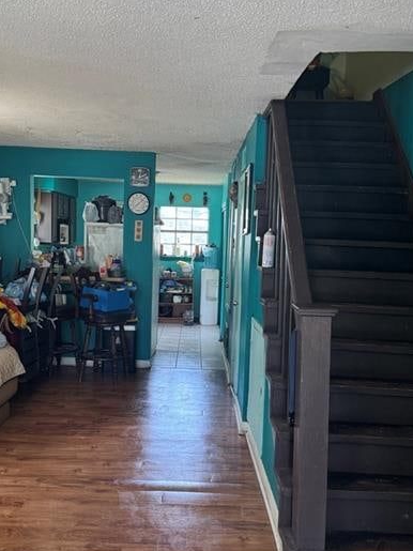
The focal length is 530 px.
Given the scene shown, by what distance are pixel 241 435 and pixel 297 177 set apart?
193cm

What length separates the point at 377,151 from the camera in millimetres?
3888

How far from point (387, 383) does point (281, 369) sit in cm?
53

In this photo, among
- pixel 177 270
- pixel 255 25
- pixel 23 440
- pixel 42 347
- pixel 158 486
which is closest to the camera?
pixel 255 25

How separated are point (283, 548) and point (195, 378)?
320 cm

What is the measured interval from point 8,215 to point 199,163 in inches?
91.6

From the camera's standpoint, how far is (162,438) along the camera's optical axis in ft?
12.2

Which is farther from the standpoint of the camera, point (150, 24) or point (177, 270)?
point (177, 270)

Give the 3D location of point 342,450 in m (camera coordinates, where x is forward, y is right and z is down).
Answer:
(2.40, 0.62, 0.80)

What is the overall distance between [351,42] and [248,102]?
116cm

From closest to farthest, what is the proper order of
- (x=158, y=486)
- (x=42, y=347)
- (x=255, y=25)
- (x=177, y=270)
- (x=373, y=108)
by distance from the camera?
(x=255, y=25), (x=158, y=486), (x=373, y=108), (x=42, y=347), (x=177, y=270)

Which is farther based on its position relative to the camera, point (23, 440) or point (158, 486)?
point (23, 440)

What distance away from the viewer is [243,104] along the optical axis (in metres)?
3.54

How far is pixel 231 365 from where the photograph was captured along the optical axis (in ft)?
17.1

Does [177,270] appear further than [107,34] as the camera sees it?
Yes

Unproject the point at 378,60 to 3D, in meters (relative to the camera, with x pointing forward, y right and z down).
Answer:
(4.45, 1.41, -1.77)

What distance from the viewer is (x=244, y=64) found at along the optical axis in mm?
2741

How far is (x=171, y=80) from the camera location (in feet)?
10.0

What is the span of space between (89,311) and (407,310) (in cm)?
324

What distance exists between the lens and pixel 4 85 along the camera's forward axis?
3.22 m

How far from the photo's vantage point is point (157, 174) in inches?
316

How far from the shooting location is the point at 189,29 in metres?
2.30

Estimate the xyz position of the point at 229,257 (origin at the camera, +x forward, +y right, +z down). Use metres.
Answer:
(6.27, 0.27, -0.21)
